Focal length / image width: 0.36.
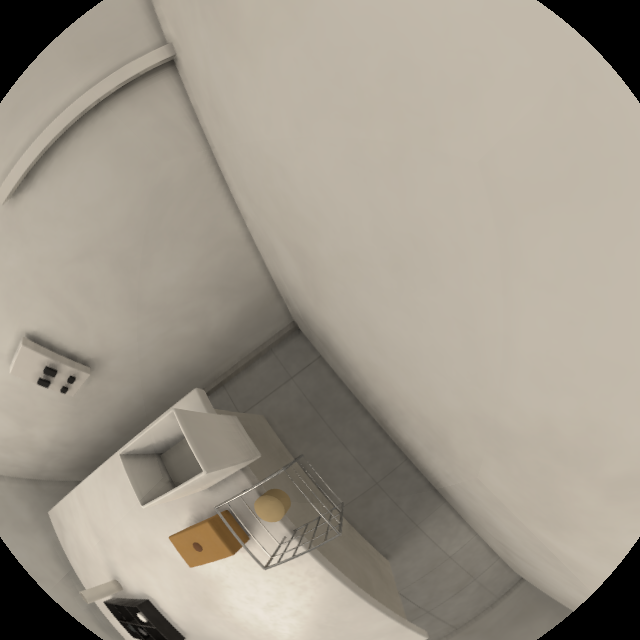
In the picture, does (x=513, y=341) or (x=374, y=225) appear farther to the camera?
(x=374, y=225)

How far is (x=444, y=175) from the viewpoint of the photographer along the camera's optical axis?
0.11 m

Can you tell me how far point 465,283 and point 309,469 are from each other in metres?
1.47

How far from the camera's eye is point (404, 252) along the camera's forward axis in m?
0.20

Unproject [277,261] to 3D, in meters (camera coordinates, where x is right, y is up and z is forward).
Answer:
(-0.142, 0.195, 0.752)

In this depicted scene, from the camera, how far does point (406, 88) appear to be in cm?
7.9

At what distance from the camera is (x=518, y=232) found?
0.09 m

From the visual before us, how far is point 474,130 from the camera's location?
7.1 cm

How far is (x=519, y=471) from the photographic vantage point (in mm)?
195

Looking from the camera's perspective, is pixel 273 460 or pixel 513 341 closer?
pixel 513 341

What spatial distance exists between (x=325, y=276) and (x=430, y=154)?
1.101ft

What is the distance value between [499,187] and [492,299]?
82mm

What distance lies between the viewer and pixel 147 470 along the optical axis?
41.5 centimetres

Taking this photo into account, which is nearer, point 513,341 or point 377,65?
point 377,65

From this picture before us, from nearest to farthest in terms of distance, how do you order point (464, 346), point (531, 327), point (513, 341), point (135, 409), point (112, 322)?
point (531, 327)
point (513, 341)
point (464, 346)
point (112, 322)
point (135, 409)

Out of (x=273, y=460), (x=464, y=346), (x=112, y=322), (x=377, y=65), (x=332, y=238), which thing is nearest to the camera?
(x=377, y=65)

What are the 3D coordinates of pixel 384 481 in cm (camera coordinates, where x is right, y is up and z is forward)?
(40.0, -100.0, 116.5)

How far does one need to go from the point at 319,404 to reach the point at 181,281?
3.546 feet

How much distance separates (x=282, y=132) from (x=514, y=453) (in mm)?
496

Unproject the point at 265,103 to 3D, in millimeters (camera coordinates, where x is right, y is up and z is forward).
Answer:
(-64, 254, 184)

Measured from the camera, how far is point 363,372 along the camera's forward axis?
71.1 centimetres

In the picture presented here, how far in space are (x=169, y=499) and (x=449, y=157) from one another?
759 millimetres

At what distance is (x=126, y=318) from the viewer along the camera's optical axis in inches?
27.57
